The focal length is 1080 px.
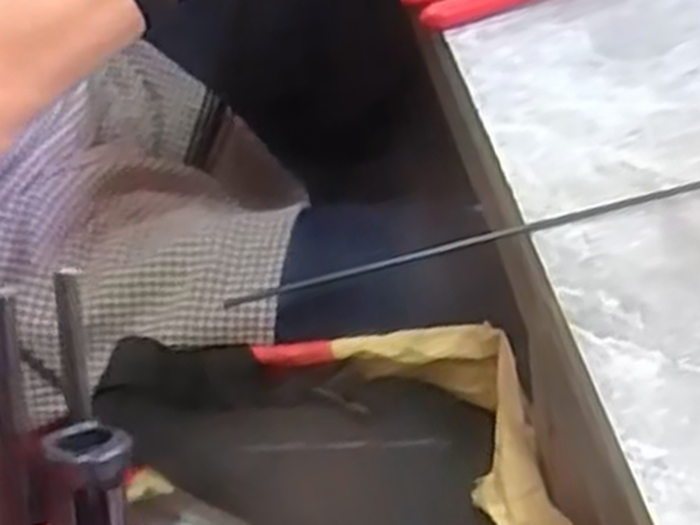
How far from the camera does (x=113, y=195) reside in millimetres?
746

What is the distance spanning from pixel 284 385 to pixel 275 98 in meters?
0.344

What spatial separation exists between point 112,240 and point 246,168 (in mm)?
210

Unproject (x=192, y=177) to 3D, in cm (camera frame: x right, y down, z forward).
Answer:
(-12.0, -6.5, 84.9)

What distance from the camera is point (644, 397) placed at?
347 mm

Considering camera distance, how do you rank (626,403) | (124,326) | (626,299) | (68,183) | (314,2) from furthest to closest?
(314,2) > (68,183) > (124,326) > (626,299) > (626,403)

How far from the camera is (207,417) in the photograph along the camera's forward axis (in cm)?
63.2

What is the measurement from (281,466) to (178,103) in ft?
1.220

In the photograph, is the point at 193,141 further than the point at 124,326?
Yes

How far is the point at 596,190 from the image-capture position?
1.421 feet

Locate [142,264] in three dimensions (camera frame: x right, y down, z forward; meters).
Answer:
(-0.128, 0.002, 0.683)

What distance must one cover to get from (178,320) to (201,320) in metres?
0.014

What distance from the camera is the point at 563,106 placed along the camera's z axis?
1.593 ft

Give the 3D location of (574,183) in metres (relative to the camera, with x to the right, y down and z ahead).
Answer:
(0.092, -0.032, 0.441)

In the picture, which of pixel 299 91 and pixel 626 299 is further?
pixel 299 91

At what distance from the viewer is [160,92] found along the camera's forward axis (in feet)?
2.922

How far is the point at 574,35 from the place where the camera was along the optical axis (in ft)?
1.756

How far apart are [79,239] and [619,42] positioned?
0.361 metres

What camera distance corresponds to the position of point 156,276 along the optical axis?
67.8cm

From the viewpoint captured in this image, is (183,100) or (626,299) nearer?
(626,299)

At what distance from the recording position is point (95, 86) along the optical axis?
83.1 cm

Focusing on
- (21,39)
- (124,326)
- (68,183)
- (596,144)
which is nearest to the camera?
(596,144)

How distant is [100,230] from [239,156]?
0.202 metres
